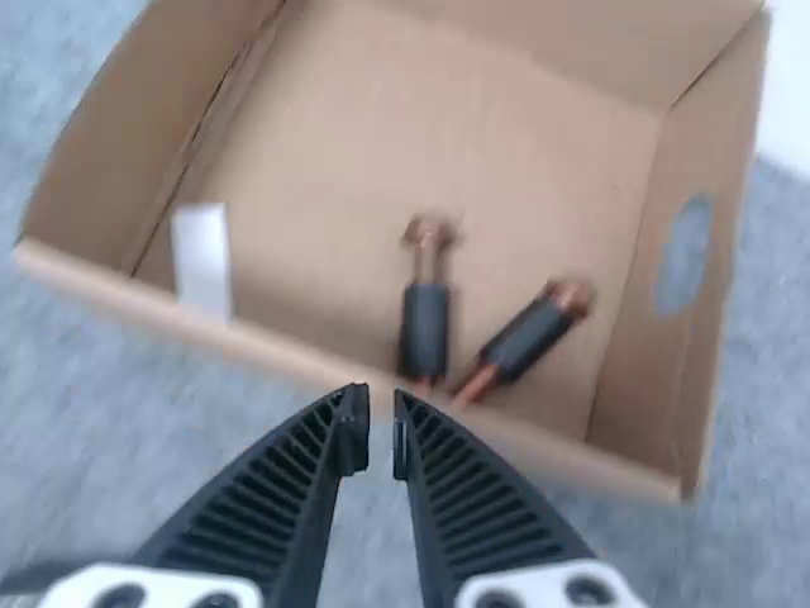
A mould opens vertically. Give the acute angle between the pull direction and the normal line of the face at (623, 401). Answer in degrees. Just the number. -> 84
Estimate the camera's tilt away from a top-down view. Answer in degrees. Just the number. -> 18
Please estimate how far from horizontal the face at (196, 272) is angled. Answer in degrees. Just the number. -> 1
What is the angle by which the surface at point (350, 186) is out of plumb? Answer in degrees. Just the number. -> 89
